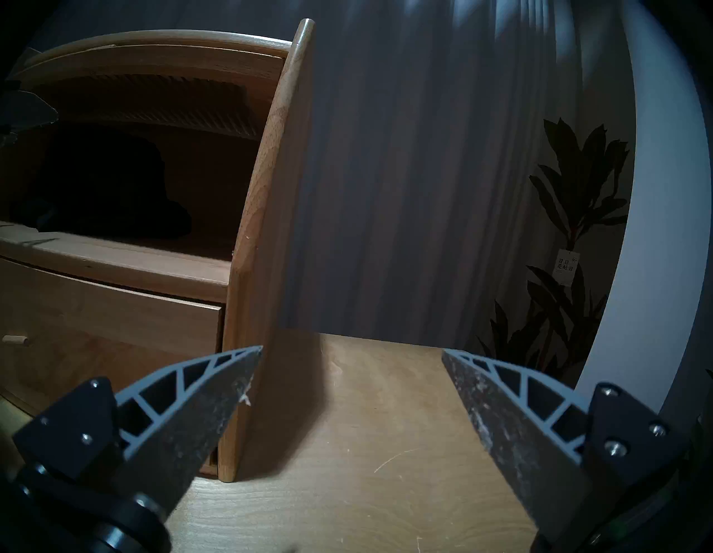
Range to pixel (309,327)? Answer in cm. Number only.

112.2

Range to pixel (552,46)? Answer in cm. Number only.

106.1

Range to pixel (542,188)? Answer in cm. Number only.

97.3

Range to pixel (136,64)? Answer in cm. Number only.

17.2

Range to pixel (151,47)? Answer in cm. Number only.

16.7

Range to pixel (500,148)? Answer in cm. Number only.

108.5

